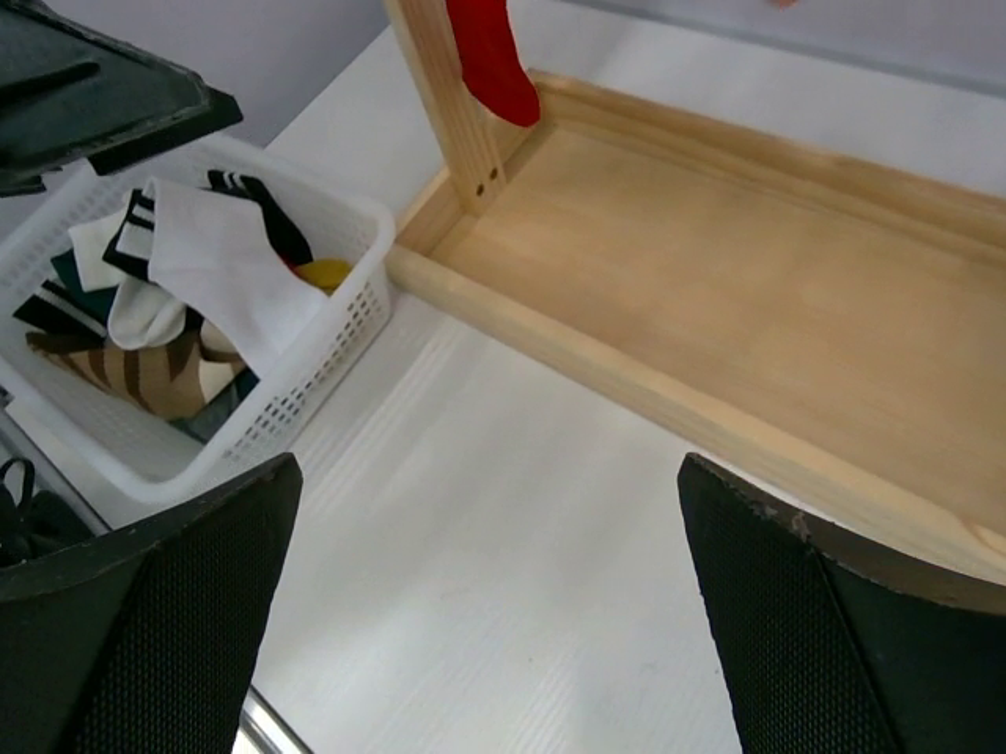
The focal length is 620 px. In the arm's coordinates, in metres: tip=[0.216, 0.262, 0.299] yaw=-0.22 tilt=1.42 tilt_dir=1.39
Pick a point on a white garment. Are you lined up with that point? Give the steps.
White garment: pixel (214, 259)
Going straight down, the gripper lands at: (593, 640)
Offset right in the image ~ -0.251 m
Offset up in the image ~ 0.253 m
Image right, in the arm's axes = (cos(yaw), sin(yaw)) = (cos(-0.22), sin(-0.22)) = (0.976, -0.218)
Image up, in the arm's axes = (-sin(yaw), cos(yaw)) = (0.218, 0.976)
Move = offset right * image right + offset up * image up = -0.251 * (0.976, -0.218) + 0.253 * (0.218, 0.976) = (-0.190, 0.302) m
Goal = tip + move = (0.216, 0.262) + (-0.190, 0.302) = (0.026, 0.564) m
Distance to move = sqrt((-0.190)**2 + 0.302**2) = 0.357 m
Lined up (within 0.02 m)? 0.357 >= 0.02, so no
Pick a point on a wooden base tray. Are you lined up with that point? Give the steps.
Wooden base tray: pixel (788, 302)
Going straight down, the gripper lands at: (593, 640)
Offset right in the image ~ 0.163 m
Offset up in the image ~ 0.226 m
Image right, in the arm's axes = (cos(yaw), sin(yaw)) = (cos(-0.22), sin(-0.22)) = (0.976, -0.218)
Image up, in the arm's axes = (-sin(yaw), cos(yaw)) = (0.218, 0.976)
Move = offset right * image right + offset up * image up = 0.163 * (0.976, -0.218) + 0.226 * (0.218, 0.976) = (0.208, 0.185) m
Goal = tip + move = (0.216, 0.262) + (0.208, 0.185) = (0.424, 0.447) m
Distance to move = sqrt(0.208**2 + 0.185**2) = 0.278 m
Lined up (within 0.02 m)? 0.278 >= 0.02, so no
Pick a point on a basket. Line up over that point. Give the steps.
Basket: pixel (145, 456)
Going straight down, the gripper lands at: (593, 640)
Offset right in the image ~ -0.304 m
Offset up in the image ~ 0.121 m
Image right, in the arm's axes = (cos(yaw), sin(yaw)) = (cos(-0.22), sin(-0.22)) = (0.976, -0.218)
Image up, in the arm's axes = (-sin(yaw), cos(yaw)) = (0.218, 0.976)
Move = offset right * image right + offset up * image up = -0.304 * (0.976, -0.218) + 0.121 * (0.218, 0.976) = (-0.270, 0.184) m
Goal = tip + move = (0.216, 0.262) + (-0.270, 0.184) = (-0.054, 0.446) m
Distance to move = sqrt((-0.270)**2 + 0.184**2) = 0.327 m
Lined up before moving (within 0.02 m)? 0.327 >= 0.02, so no
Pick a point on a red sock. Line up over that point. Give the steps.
Red sock: pixel (497, 82)
Going straight down, the gripper lands at: (593, 640)
Offset right in the image ~ -0.026 m
Offset up in the image ~ 0.338 m
Image right, in the arm's axes = (cos(yaw), sin(yaw)) = (cos(-0.22), sin(-0.22)) = (0.976, -0.218)
Image up, in the arm's axes = (-sin(yaw), cos(yaw)) = (0.218, 0.976)
Move = offset right * image right + offset up * image up = -0.026 * (0.976, -0.218) + 0.338 * (0.218, 0.976) = (0.048, 0.336) m
Goal = tip + move = (0.216, 0.262) + (0.048, 0.336) = (0.264, 0.598) m
Distance to move = sqrt(0.048**2 + 0.336**2) = 0.339 m
Lined up before moving (within 0.02 m)? 0.339 >= 0.02, so no
